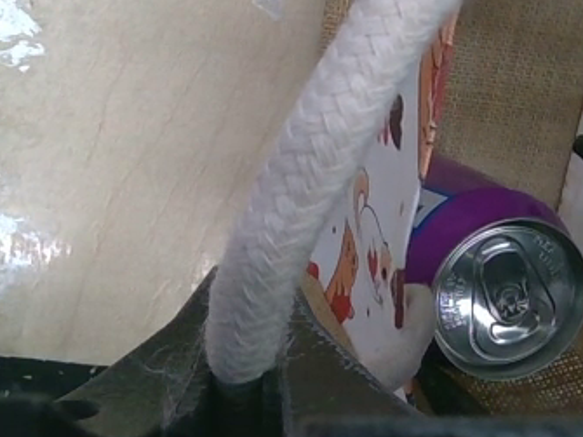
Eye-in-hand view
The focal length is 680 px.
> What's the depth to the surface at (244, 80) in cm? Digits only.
29.6
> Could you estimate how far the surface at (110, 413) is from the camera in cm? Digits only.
7.2
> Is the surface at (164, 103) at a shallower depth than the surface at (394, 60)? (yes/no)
no
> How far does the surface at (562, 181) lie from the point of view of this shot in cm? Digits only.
32.8
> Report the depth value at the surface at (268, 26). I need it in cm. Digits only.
29.1
